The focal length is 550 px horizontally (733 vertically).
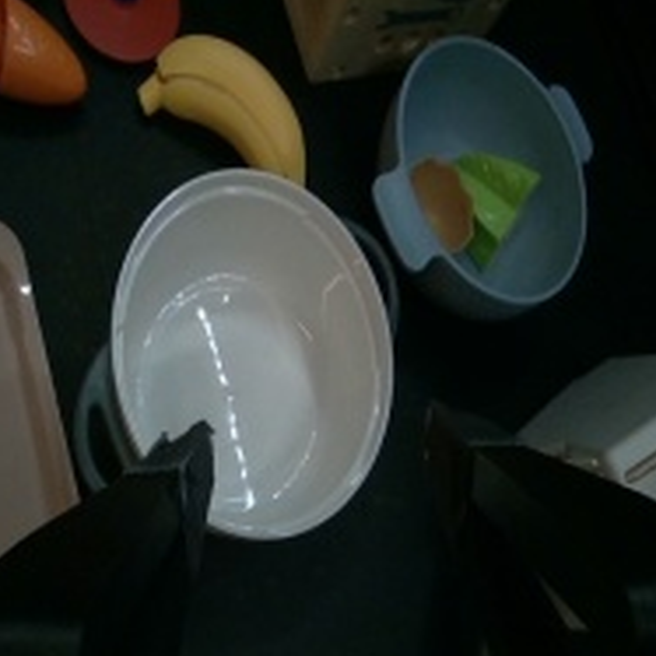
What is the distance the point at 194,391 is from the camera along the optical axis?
10.46 inches

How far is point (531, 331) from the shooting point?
39.4cm

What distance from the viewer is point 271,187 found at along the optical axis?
26.4 centimetres

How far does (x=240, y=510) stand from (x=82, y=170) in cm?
15.8

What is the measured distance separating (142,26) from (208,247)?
4.75 inches

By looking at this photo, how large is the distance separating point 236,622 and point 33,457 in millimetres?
114

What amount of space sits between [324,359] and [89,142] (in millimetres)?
154

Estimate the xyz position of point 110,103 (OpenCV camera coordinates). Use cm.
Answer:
(-12.1, -9.4, 30.5)

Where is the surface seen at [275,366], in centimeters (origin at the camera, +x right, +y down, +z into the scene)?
(-2.7, 1.5, 28.3)

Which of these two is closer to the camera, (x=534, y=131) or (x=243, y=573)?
(x=243, y=573)

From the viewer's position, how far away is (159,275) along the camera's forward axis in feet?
0.827

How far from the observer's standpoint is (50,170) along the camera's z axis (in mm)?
281

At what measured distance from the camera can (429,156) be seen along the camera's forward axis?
1.243 ft

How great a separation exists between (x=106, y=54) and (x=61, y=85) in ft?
0.130

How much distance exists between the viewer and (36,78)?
0.266 m

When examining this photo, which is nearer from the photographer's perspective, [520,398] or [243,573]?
[243,573]

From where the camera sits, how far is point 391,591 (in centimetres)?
30.1

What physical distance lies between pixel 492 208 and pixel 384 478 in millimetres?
149

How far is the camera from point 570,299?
1.367 ft

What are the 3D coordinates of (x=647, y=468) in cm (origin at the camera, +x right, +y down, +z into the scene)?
(15.0, 5.0, 26.6)
